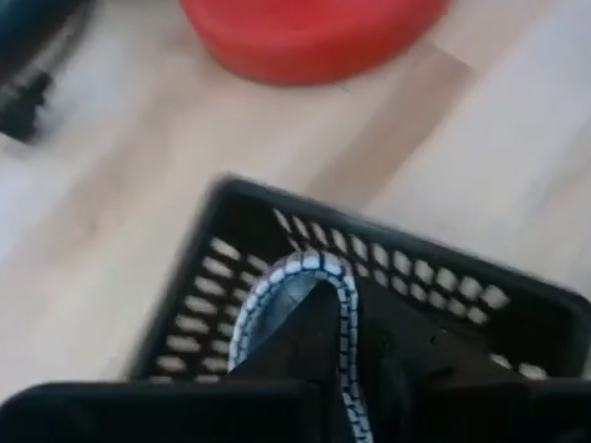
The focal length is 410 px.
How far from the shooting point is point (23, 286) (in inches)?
8.34

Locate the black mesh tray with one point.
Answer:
(457, 308)

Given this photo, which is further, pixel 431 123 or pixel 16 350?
pixel 16 350

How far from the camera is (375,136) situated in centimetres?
18.0

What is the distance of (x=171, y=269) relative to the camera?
0.191m

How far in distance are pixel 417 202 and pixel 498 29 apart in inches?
3.47

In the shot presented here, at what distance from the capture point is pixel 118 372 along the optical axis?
185 millimetres

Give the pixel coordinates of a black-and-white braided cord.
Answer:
(310, 262)

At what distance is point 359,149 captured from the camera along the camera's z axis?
0.180 meters

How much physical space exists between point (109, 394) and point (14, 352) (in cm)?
21.4

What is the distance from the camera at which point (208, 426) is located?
3.5 centimetres

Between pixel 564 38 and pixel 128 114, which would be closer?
pixel 564 38

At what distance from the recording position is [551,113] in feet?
0.529

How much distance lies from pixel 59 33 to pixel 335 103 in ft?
0.617

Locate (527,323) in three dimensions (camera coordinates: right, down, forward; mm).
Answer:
(64, 28, 108)

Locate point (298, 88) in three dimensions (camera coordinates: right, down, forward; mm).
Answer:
(1, -64, 198)

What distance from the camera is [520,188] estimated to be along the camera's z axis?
0.515 feet

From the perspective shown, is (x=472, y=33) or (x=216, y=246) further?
(x=472, y=33)

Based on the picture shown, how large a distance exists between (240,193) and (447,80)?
0.111m
